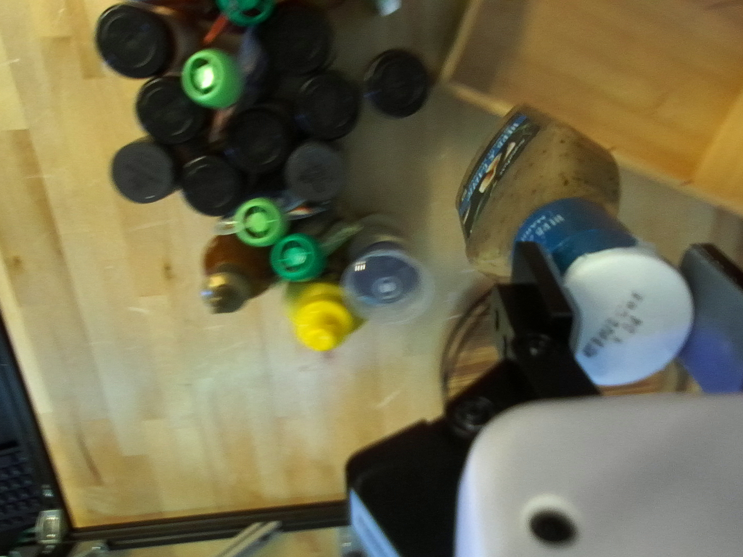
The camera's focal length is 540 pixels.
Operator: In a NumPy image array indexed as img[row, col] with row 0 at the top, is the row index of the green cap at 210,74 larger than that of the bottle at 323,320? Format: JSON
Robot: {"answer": "no"}
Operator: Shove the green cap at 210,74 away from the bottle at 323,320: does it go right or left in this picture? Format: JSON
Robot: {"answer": "left"}
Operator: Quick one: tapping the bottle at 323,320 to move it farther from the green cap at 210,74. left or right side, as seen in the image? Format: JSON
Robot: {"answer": "left"}
